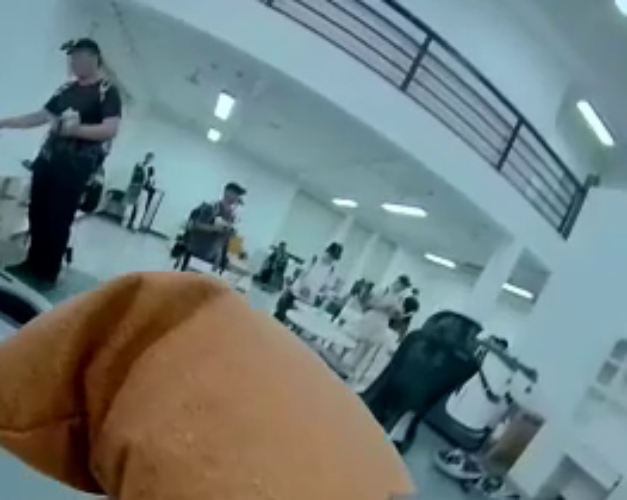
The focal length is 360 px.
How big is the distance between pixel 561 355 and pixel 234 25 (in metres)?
4.766

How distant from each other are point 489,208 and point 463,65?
1588 mm

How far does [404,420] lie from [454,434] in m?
2.283

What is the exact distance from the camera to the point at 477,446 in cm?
338.9

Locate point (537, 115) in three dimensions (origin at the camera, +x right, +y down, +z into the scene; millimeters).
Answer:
(2867, -1798, 4294)

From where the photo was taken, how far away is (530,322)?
429.5 cm

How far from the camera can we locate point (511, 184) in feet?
13.320

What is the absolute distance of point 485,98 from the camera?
3915 millimetres

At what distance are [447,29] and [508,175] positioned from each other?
181.1 cm

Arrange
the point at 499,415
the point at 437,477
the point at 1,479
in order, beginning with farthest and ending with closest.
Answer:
the point at 499,415 > the point at 437,477 > the point at 1,479

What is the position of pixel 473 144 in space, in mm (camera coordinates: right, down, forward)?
(1810, -1237, 3997)

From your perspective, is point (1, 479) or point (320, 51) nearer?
point (1, 479)

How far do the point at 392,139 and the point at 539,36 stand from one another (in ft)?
9.240

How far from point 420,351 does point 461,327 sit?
0.686 ft

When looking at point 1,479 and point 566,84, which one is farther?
point 566,84

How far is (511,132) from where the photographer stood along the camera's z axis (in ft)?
13.383

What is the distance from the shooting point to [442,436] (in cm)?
335.2

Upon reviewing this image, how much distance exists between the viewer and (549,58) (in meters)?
4.220

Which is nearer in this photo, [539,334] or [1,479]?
[1,479]

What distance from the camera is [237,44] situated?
2954mm

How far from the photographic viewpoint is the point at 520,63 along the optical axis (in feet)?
13.404

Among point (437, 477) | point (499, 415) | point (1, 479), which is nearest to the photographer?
point (1, 479)

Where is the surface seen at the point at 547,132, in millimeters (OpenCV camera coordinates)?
(3071, -1633, 4400)
